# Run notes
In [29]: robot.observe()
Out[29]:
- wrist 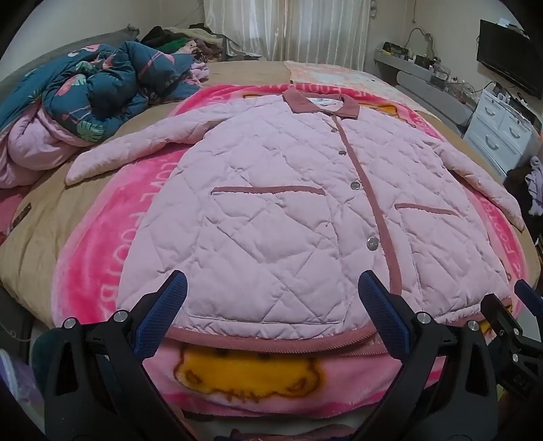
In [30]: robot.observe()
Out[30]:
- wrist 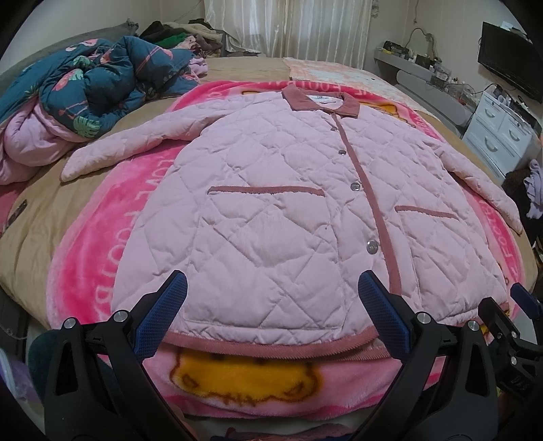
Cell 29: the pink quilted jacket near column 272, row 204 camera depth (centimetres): 23.9
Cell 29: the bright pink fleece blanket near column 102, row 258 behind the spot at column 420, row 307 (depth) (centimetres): 6.1
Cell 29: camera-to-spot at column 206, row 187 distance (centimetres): 26.8
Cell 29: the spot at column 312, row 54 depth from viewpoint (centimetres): 207.4
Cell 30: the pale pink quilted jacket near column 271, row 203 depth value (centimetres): 23.5
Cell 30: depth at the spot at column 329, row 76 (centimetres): 93.3
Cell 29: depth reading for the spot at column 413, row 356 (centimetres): 4.4
